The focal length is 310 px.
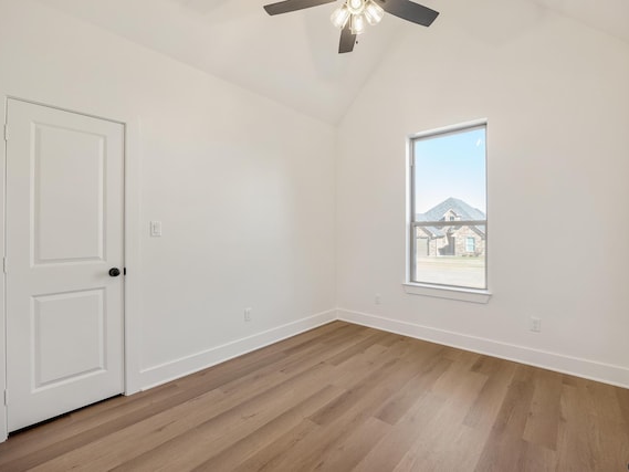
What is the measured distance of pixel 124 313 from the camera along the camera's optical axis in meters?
2.46

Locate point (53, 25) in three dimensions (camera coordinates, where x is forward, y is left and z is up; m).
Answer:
(2.12, 1.70, 1.37)

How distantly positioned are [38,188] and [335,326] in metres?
3.19

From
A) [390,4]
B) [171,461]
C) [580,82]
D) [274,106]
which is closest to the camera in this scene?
[171,461]

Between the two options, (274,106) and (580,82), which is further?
(274,106)

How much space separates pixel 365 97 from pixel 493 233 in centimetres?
231

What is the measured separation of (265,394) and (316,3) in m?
2.79

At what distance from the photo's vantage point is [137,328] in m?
2.52

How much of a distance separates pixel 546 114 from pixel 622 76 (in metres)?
0.53

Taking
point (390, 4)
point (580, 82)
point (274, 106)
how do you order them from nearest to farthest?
point (390, 4), point (580, 82), point (274, 106)

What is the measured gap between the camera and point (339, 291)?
4.33 meters

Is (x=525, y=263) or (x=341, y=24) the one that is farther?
(x=525, y=263)

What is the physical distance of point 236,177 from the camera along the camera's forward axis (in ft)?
10.4

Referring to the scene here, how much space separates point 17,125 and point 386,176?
328 cm

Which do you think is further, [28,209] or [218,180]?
[218,180]

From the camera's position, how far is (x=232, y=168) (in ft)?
10.3

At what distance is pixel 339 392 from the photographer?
94.6 inches

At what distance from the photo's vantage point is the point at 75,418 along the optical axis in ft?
7.15

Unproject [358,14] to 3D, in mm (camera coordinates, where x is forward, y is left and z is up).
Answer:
(2041, -296, 1458)

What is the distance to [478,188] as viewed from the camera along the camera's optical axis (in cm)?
323

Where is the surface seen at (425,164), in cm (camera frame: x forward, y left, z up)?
(365, -132, 86)

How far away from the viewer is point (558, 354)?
8.70 feet

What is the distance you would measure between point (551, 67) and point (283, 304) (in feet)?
11.5
